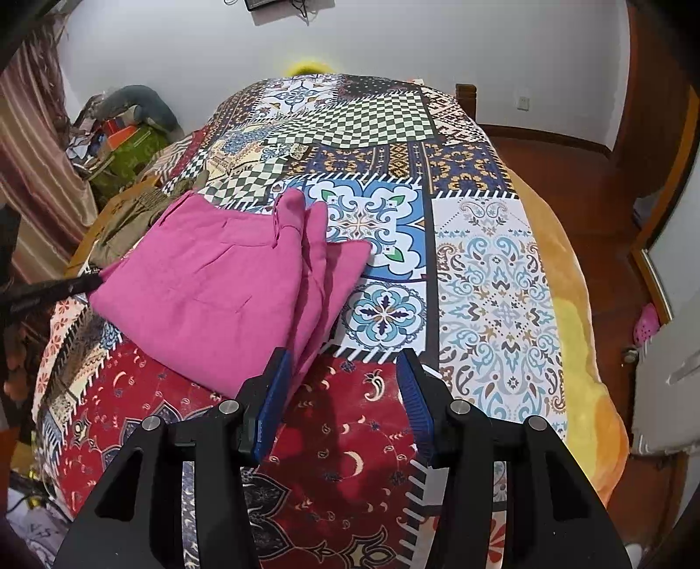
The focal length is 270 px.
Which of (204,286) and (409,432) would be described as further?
(204,286)

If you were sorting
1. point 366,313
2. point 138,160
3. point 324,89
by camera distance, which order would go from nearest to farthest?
point 366,313
point 324,89
point 138,160

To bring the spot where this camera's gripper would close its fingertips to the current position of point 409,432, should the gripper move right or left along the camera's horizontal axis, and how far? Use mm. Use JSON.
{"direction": "right", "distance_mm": 39}

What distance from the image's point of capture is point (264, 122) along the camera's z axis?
1.666ft

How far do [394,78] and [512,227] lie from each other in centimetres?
139.8

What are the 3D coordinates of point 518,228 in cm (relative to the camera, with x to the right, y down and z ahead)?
(16.5, -5.7, 20.9)

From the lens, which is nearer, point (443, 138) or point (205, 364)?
point (205, 364)

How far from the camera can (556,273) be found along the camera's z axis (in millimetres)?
197

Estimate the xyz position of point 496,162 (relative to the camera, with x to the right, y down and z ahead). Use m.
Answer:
(0.188, -0.154, 0.261)

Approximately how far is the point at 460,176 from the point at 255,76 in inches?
57.77

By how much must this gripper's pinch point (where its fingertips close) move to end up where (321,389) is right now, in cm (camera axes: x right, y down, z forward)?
(-1.4, 2.6, 3.4)

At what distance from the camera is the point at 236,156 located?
0.387m

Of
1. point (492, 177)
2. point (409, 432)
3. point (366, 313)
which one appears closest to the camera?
point (409, 432)

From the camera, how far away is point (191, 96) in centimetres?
113.5

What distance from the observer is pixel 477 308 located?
0.588 feet

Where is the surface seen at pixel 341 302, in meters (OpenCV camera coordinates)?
(0.000, 0.009, 0.186)

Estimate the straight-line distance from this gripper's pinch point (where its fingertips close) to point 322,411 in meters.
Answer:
0.045

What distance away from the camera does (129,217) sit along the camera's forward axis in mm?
388

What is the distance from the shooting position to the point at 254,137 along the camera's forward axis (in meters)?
0.404

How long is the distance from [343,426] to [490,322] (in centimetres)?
12.2

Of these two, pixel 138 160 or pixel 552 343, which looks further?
pixel 138 160

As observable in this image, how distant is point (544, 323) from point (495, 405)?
0.077 metres

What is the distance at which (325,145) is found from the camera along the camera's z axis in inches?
14.84

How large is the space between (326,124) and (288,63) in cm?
110.1

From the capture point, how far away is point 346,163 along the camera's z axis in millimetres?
330

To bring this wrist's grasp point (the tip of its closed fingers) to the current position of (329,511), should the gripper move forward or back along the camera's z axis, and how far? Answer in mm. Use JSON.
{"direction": "back", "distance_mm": 23}

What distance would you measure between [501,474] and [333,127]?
1.721ft
